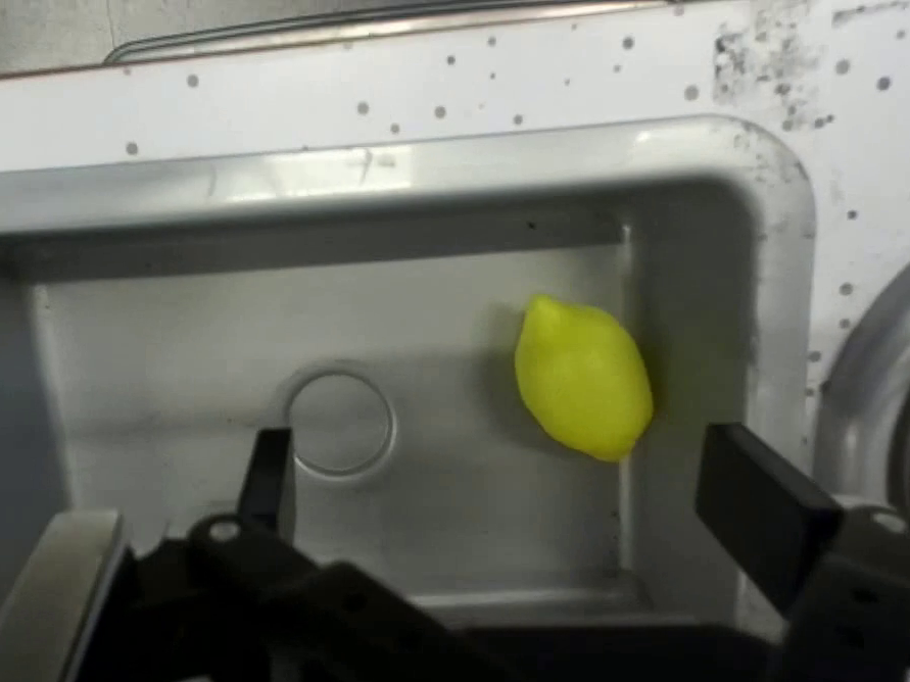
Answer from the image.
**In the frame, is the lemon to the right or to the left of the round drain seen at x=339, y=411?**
right

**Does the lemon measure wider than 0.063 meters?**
no

